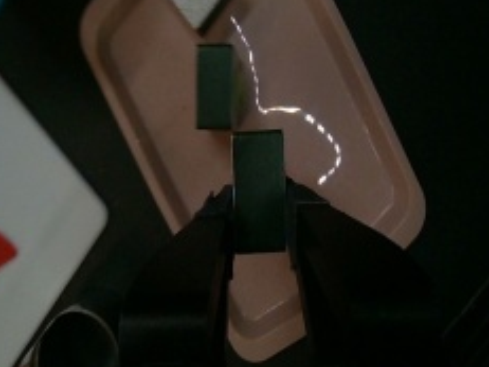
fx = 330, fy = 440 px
Where would you grab the pink tray at pixel (x=329, y=81), its right or left side, to pull it in toward the middle of the image? Answer in JSON. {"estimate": "left"}
Where would the pink tray at pixel (x=329, y=81) land, top or bottom, once the image is given a quarter-turn counterclockwise? Answer in JSON. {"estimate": "top"}
